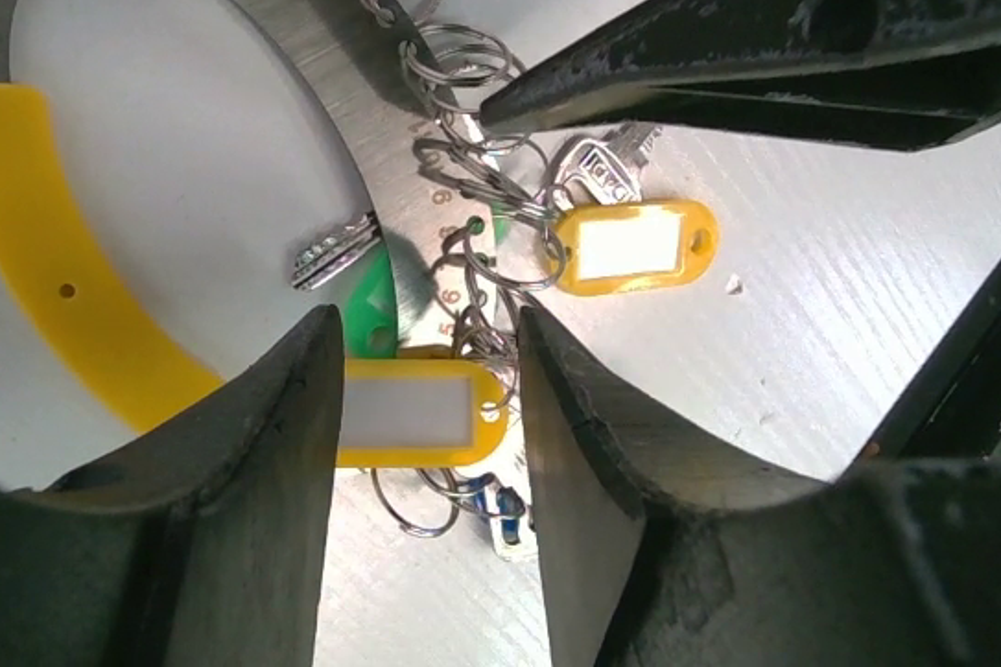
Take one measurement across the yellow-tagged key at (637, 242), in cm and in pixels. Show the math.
Physical size ≈ 2.2 cm
Edge pixels: (634, 203), (641, 289)
Size in the image = √((641 − 634)² + (289 − 203)²) = 86 px
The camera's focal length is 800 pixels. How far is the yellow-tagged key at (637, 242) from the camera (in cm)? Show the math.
Distance from the camera = focal length × physical size / size in the image = 800 × 2.2 / 86 = 20.5 cm
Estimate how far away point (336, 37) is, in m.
0.17
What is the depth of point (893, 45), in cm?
8.0
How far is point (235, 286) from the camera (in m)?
0.16
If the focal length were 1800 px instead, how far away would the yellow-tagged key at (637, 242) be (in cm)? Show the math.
Distance from the camera = focal length × physical size / size in the image = 1800 × 2.2 / 86 = 46.0 cm
